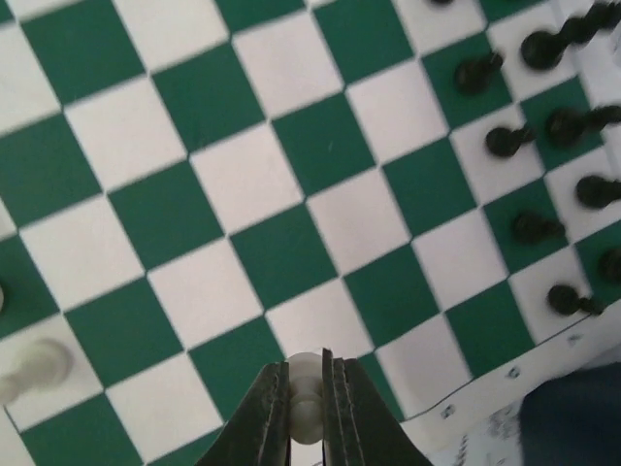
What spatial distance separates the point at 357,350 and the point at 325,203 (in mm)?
68

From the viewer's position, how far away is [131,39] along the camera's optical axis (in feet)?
0.552

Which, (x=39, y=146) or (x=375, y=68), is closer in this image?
(x=39, y=146)

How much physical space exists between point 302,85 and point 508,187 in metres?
0.108

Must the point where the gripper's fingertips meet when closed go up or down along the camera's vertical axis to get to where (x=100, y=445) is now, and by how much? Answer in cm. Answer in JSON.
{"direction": "down", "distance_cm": 5.5}

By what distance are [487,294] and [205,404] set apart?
0.139m

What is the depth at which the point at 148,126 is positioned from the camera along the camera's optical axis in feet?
0.559

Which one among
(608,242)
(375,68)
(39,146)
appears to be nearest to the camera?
(39,146)

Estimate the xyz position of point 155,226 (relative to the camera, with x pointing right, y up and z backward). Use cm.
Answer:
(-6.4, 0.3, -17.2)

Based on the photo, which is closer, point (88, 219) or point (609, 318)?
point (88, 219)

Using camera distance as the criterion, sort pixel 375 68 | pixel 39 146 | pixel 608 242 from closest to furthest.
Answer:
pixel 39 146 → pixel 375 68 → pixel 608 242

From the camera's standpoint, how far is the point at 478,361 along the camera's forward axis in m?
0.199

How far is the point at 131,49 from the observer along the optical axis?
0.168 metres

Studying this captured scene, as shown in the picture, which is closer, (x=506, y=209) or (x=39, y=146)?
(x=39, y=146)

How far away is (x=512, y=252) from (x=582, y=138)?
65 mm

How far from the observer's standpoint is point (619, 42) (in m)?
0.205

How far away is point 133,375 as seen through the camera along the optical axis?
0.568 ft

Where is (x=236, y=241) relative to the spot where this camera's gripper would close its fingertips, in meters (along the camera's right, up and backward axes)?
(-0.032, 0.031, -0.083)

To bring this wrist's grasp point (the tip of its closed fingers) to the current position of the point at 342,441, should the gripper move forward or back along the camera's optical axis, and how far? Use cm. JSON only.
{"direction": "back", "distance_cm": 3.1}

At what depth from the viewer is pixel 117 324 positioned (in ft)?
0.562

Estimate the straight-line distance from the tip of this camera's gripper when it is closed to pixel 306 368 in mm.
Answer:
6

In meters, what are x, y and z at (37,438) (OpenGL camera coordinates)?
(-0.113, -0.085, -0.168)

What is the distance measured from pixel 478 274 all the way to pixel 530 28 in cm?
11.8

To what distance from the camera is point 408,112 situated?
0.189 m

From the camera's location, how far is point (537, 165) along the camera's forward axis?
200 millimetres

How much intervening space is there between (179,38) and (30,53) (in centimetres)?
5.8

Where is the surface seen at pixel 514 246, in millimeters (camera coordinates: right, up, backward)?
(98, -6, -200)
